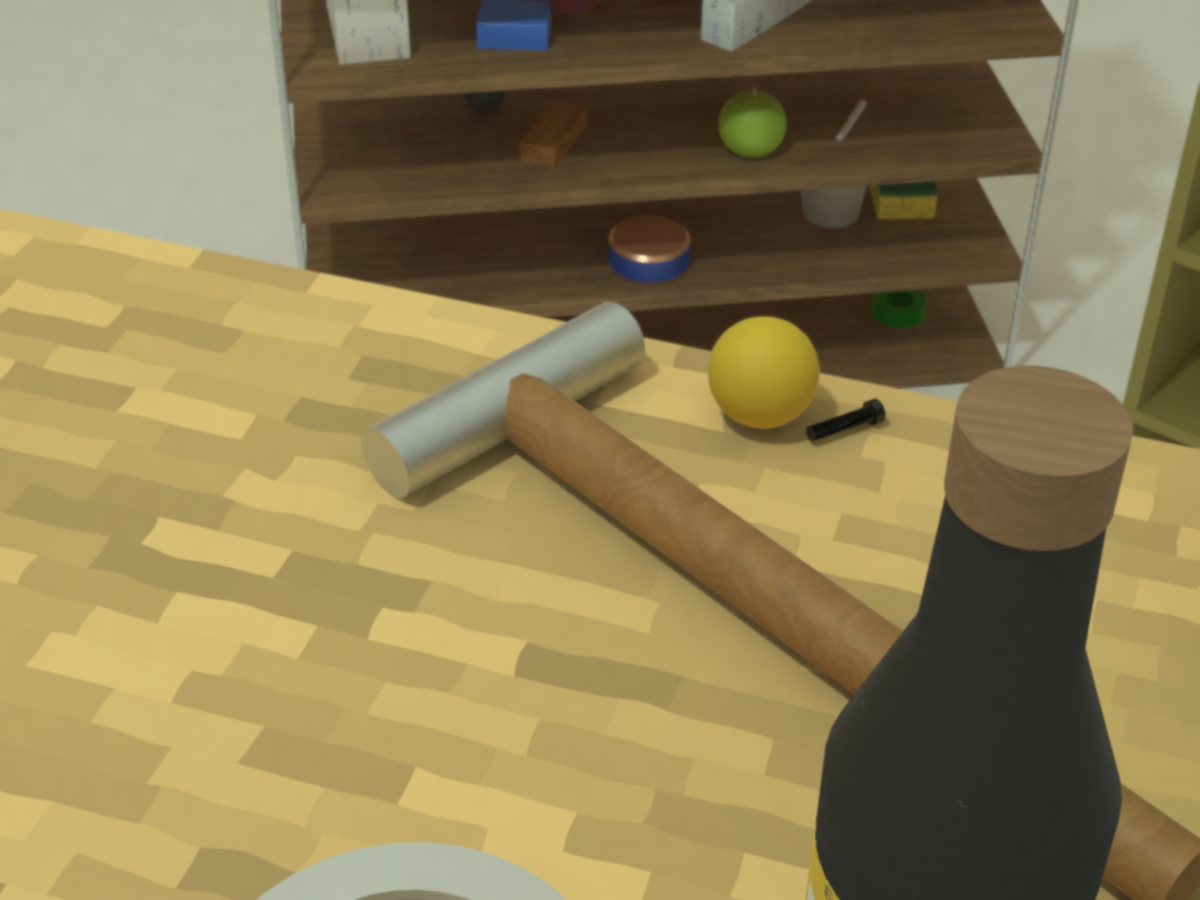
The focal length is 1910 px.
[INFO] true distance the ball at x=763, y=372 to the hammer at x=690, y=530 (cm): 8
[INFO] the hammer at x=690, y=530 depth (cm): 61
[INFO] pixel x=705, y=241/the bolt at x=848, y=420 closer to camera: bolt at x=848, y=420
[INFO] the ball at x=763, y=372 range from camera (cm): 66
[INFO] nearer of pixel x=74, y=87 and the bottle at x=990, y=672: bottle at x=990, y=672
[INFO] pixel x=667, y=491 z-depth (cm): 62
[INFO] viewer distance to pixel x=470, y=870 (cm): 51
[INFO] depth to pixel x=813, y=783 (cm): 56
